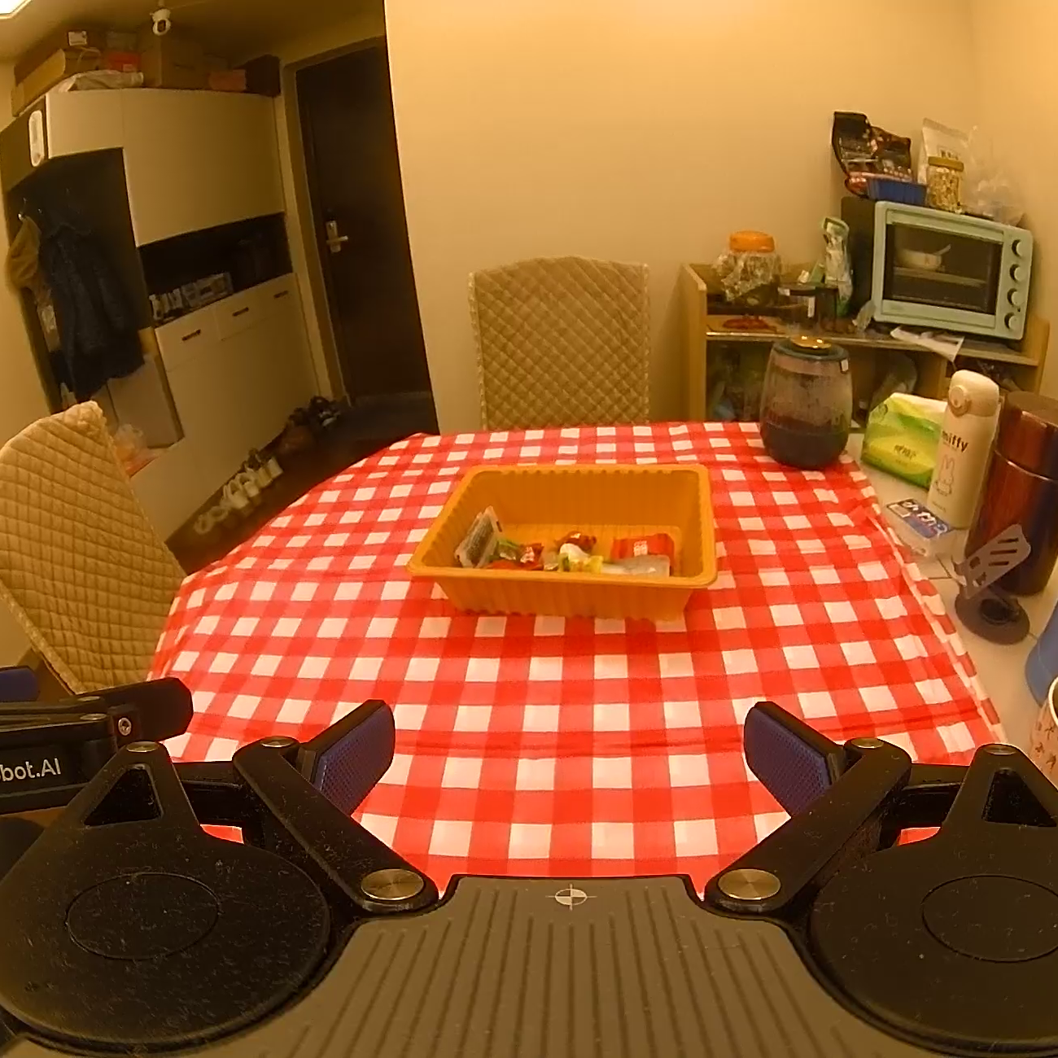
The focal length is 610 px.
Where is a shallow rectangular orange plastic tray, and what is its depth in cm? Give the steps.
Location: (571, 598)
Endpoints: (422, 541), (715, 544)
Apparent size = √((715 − 422)² + (544 − 541)²) = 293 px
Physical size ≈ 27.5 cm
Distance from the camera = focal length × physical size ÷ apparent size = 610 × 27.5 ÷ 293 = 57.3 cm
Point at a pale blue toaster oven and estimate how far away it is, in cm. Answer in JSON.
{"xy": [950, 269], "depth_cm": 113.8}
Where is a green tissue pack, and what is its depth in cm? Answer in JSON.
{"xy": [902, 439], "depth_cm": 73.3}
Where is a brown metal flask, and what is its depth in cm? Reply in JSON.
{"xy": [1036, 487], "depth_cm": 47.3}
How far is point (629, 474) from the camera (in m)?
0.664
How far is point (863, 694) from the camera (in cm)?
45.4
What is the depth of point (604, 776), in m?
0.419
